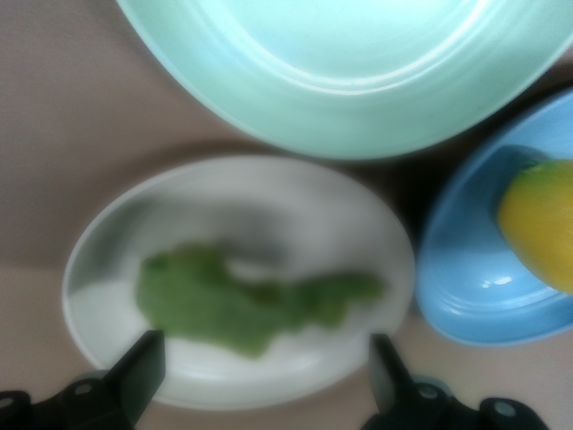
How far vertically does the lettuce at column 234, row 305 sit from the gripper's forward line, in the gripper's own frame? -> 0.3 inches up.
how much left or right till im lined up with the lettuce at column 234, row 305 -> 0.9 inches left.
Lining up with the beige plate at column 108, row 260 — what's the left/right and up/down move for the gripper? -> 3.4 inches left; 1.5 inches up.
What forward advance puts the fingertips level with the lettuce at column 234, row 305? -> ~1.6 inches.
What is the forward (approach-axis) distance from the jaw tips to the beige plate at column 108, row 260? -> ~0.9 inches.
